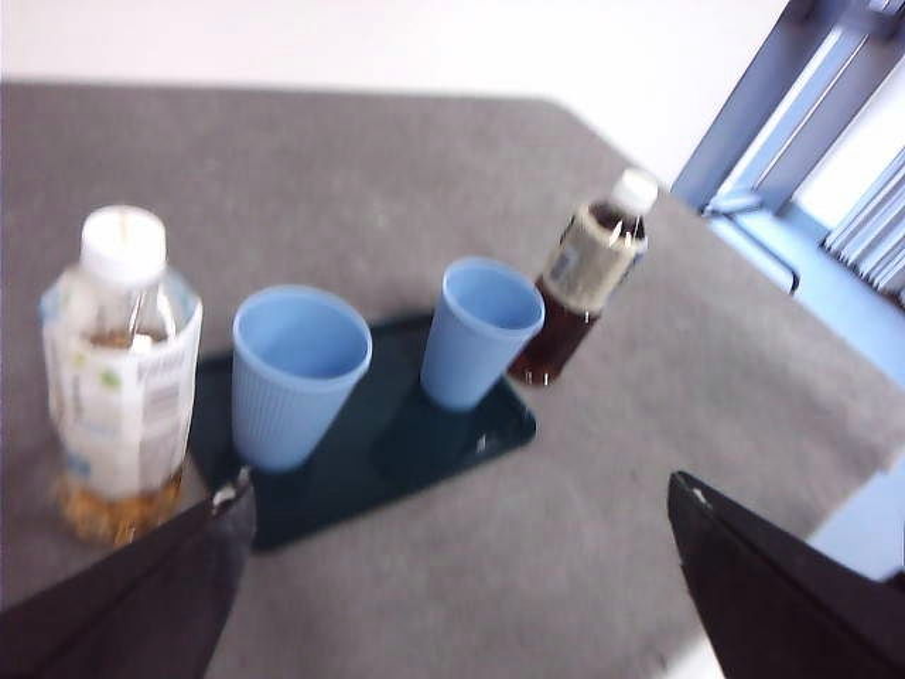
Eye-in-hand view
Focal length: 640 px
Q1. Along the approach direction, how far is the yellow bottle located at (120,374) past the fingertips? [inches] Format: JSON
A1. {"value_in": 5.8}

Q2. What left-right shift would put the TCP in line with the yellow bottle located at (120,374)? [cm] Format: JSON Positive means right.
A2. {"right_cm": -14.7}

